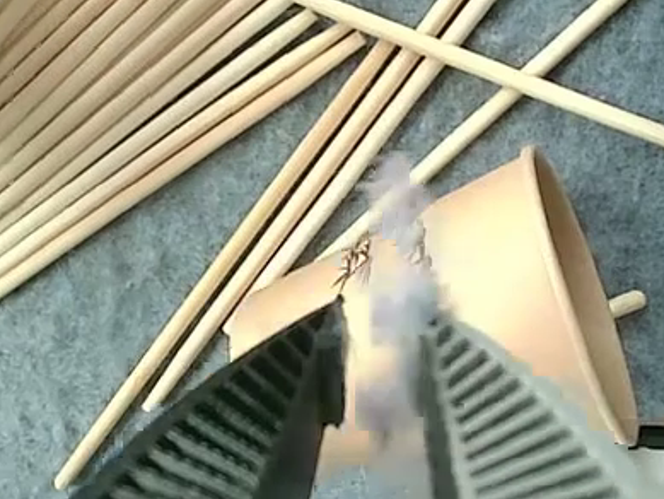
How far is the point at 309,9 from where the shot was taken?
0.22 meters

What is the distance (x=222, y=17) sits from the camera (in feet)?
0.73

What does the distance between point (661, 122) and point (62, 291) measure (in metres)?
0.20

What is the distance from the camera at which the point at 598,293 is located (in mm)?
207

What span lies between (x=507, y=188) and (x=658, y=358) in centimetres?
8.7

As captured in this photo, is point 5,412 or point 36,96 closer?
point 36,96

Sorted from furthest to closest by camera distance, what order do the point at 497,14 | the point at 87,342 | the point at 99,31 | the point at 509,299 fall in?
the point at 87,342
the point at 99,31
the point at 497,14
the point at 509,299

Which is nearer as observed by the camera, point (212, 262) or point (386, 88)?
point (386, 88)

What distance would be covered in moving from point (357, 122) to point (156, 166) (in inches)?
2.63

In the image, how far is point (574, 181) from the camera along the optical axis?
8.53 inches

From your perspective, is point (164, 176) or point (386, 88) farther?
point (164, 176)

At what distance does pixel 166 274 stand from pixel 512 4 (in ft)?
0.45

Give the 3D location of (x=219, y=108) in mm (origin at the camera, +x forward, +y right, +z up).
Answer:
(233, -34, 43)

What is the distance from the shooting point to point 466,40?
0.21 meters

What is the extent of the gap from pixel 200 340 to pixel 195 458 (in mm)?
158

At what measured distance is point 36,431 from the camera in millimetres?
279

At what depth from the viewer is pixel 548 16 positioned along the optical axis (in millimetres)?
208

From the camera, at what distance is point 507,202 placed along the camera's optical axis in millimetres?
169

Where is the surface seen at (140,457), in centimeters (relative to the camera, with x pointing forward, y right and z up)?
(9.7, -2.3, -2.5)

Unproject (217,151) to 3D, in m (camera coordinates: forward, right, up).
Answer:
(0.241, -0.036, 0.031)

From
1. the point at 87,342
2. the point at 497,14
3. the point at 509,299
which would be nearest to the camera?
the point at 509,299

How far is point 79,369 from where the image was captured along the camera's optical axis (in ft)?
0.89

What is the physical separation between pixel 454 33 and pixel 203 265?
107 mm
